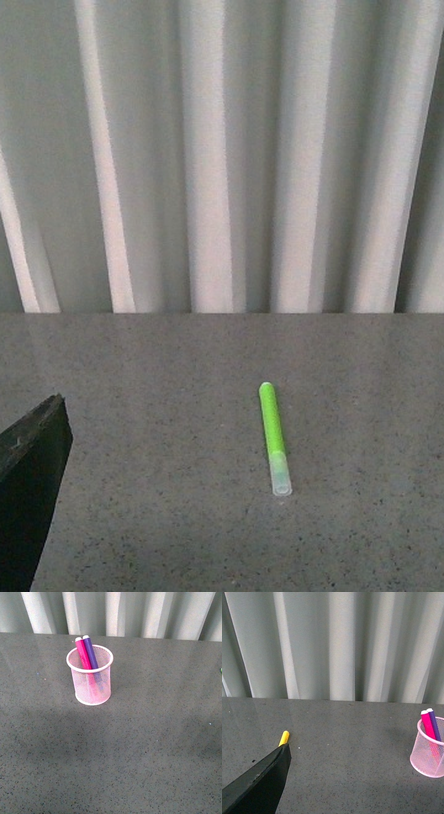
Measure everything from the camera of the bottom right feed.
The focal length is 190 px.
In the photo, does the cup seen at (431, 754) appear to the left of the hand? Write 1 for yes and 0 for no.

0

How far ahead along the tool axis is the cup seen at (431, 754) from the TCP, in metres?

0.203 metres

